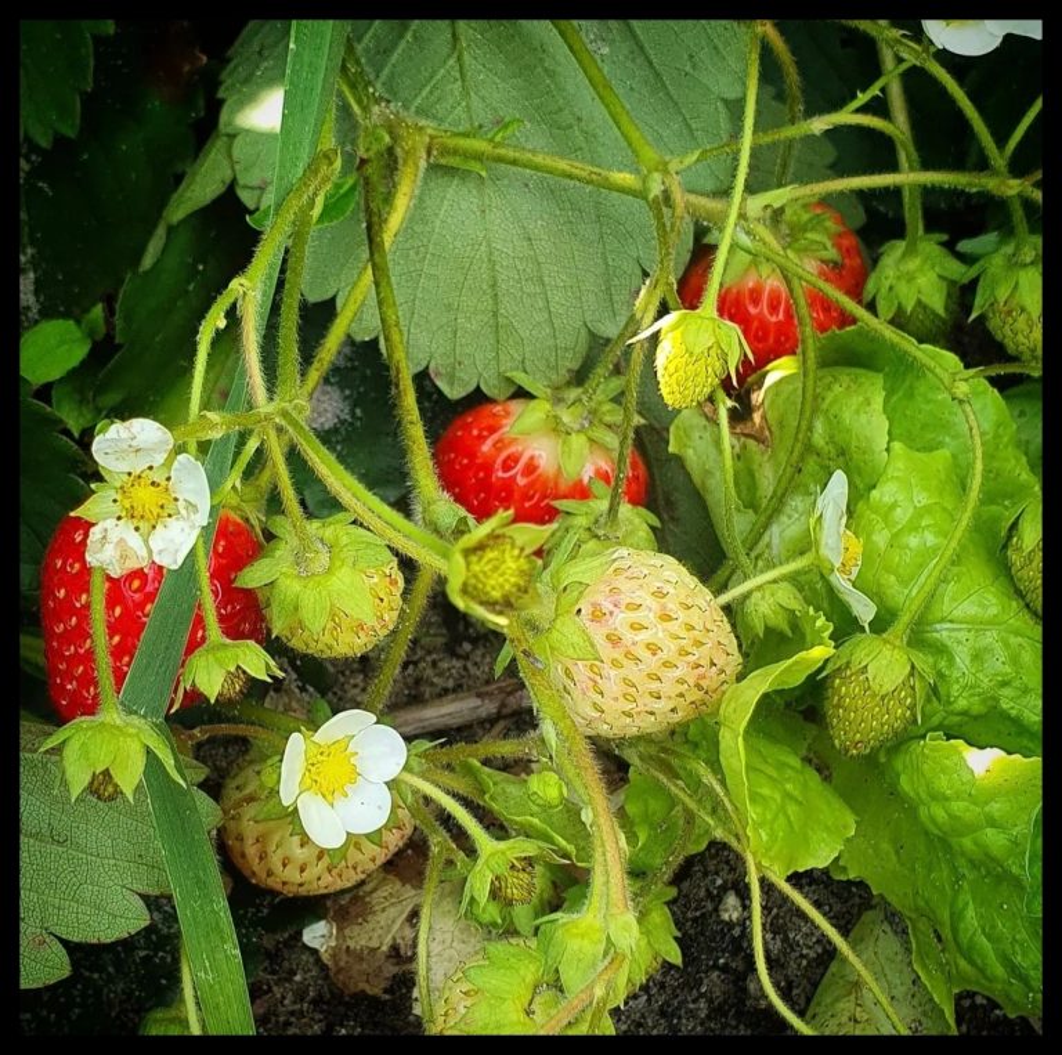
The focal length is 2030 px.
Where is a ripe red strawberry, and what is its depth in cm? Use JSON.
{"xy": [129, 611], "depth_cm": 30.4}
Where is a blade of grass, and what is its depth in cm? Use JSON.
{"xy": [177, 609], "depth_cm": 28.0}
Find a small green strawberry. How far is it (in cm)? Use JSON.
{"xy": [638, 643], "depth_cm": 28.6}
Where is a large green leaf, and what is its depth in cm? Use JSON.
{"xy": [512, 220], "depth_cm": 34.3}
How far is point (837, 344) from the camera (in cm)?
33.9
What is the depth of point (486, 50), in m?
0.340
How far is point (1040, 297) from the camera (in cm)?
32.6
